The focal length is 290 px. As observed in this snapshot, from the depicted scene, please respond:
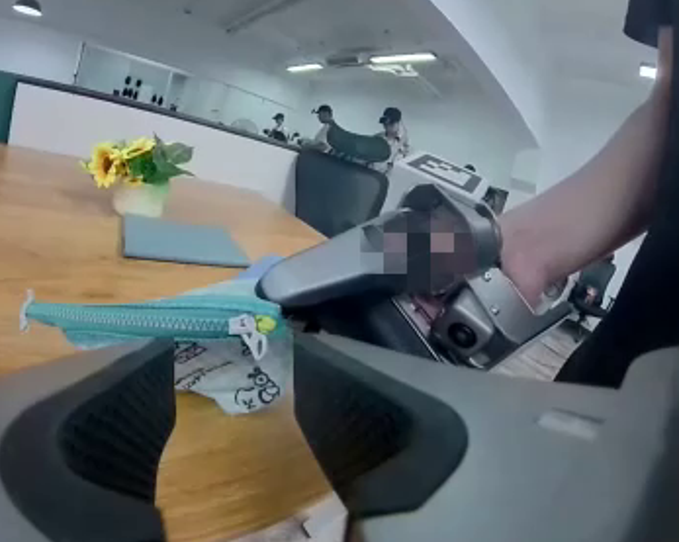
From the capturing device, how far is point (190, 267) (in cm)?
41.8

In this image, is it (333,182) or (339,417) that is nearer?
(339,417)

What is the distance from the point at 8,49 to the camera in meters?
1.782

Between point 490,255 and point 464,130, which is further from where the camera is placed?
point 464,130

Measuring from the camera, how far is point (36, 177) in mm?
395

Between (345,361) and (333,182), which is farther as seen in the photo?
(333,182)

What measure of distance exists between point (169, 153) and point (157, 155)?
0.178 feet

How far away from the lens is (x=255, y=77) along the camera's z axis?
14.097ft

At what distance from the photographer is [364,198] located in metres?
1.413

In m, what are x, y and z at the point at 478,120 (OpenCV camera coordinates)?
(2.283, -2.157, 4.255)

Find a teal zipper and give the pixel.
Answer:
(145, 317)

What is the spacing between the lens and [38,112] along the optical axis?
0.470 m

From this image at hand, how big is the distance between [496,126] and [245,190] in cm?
450.6

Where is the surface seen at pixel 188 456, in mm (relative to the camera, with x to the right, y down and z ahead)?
(-98, 145, 192)

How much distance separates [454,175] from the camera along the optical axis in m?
0.218

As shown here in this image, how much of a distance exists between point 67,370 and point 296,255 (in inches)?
4.75

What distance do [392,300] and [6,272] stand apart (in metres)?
0.396

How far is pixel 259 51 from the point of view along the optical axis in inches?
162.40
